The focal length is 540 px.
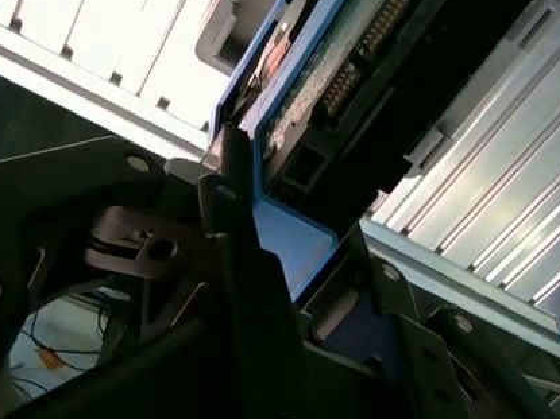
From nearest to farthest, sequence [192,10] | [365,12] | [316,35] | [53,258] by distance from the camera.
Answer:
[53,258], [365,12], [316,35], [192,10]

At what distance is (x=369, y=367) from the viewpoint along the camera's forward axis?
0.107 meters

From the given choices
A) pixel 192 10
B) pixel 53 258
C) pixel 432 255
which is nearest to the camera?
pixel 53 258

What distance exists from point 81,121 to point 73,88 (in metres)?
0.914

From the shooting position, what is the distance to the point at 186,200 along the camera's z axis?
11.8 centimetres

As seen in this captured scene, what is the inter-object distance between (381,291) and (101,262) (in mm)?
62

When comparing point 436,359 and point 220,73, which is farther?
point 220,73

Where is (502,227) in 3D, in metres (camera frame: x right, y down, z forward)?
(0.196, 0.016, 0.487)

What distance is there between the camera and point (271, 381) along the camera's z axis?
7.5 cm

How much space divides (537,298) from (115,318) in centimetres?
97.3

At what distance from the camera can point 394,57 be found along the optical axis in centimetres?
12.4

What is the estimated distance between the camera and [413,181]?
45.8 centimetres

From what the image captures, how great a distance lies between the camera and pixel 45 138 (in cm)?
126.5

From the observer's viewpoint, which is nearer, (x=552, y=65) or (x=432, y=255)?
(x=552, y=65)

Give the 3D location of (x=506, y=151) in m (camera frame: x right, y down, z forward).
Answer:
(0.184, -0.047, 0.449)

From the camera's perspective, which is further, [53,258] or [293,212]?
[293,212]

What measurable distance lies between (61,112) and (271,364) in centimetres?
129.3

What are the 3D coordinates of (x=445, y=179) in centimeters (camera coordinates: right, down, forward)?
(13.8, -2.5, 46.0)

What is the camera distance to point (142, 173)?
0.109m

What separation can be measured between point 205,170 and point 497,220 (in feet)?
1.339

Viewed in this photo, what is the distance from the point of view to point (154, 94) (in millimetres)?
409

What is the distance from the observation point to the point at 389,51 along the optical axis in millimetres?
124

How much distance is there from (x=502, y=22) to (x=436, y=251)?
39.8 centimetres
